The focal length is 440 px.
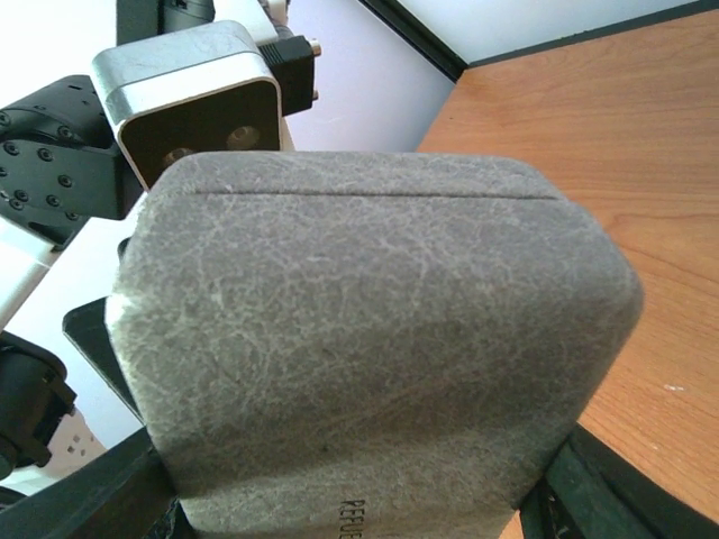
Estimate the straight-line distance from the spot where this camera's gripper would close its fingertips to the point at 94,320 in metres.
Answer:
0.095

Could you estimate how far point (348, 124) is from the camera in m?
0.752

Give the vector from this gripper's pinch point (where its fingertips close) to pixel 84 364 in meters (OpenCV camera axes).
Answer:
(-0.452, 0.127, 0.619)

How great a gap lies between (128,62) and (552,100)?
18.70 inches

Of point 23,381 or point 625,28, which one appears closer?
point 23,381

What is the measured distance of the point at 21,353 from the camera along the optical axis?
0.357m

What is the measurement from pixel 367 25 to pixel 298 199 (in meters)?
0.763

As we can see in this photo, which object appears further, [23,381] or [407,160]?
[23,381]

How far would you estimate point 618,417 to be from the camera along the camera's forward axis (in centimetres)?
27.1

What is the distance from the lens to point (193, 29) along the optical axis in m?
0.117

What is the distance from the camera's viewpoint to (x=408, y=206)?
2.38 inches

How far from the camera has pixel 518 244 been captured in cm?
5.6

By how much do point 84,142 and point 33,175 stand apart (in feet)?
0.103

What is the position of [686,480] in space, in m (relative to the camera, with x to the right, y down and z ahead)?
(0.172, 0.112, 0.228)

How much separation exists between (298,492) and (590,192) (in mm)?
388

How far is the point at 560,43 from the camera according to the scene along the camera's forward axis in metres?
0.528

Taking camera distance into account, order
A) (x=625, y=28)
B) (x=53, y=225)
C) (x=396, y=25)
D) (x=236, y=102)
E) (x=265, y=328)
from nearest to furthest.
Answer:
1. (x=265, y=328)
2. (x=236, y=102)
3. (x=53, y=225)
4. (x=625, y=28)
5. (x=396, y=25)

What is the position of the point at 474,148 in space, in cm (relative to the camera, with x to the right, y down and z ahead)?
(15.0, -15.4, 57.0)

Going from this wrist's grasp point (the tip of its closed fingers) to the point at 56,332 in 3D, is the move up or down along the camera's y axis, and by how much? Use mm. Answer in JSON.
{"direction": "down", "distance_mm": 72}

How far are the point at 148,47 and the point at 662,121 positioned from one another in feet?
1.244

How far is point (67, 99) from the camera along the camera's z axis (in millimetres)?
212

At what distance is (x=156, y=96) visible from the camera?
10.9 centimetres

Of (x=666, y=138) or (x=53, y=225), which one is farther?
(x=666, y=138)

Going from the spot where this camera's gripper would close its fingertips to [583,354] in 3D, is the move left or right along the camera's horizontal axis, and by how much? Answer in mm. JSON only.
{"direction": "right", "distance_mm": 28}

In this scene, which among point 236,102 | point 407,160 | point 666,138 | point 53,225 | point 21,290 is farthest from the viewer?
point 666,138

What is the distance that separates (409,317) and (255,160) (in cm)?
3.4

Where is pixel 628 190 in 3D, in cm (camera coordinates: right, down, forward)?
(21.2, -6.0, 34.2)
